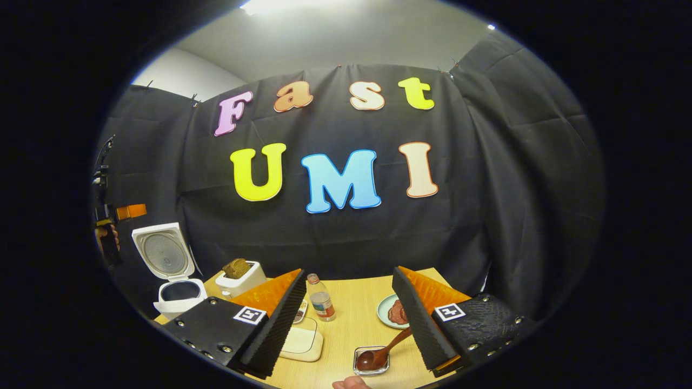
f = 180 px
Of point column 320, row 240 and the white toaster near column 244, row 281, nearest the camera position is the white toaster near column 244, row 281.
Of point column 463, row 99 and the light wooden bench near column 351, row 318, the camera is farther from point column 463, row 99.
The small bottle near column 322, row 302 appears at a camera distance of 16.5 inches.
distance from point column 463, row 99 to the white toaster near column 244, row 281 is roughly 60.7 inches
